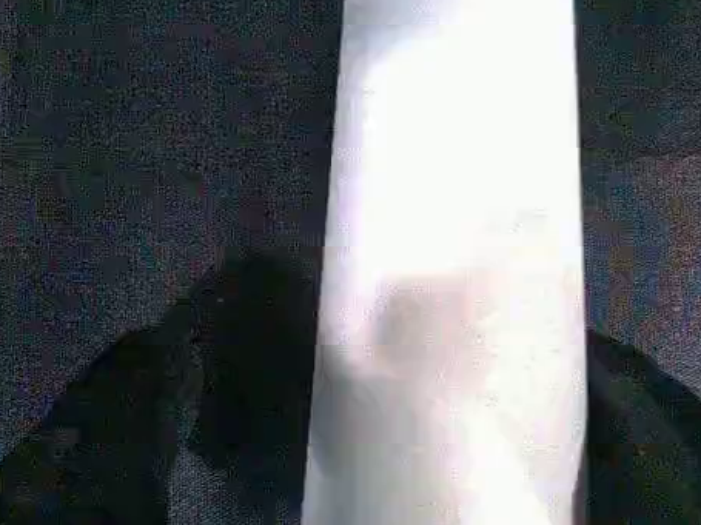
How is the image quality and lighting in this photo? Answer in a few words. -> Blurry and grainy, overexposed in the middle, dark around it
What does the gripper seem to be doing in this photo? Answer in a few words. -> Reaching for or holding a white object
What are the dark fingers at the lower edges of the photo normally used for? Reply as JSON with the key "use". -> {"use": "gripping and holding objects"}
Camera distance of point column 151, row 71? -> 13.6 centimeters.
